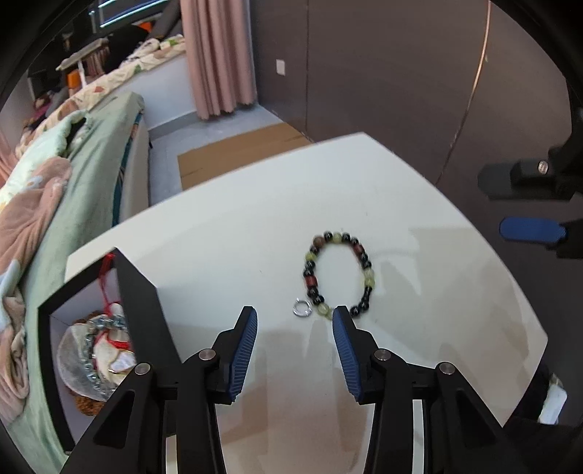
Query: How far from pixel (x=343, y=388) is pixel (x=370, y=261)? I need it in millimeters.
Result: 93 mm
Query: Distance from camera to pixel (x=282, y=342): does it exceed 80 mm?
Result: yep
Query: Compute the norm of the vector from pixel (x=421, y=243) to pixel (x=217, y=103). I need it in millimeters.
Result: 1499 mm
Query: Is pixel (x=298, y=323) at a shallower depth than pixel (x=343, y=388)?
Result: nope
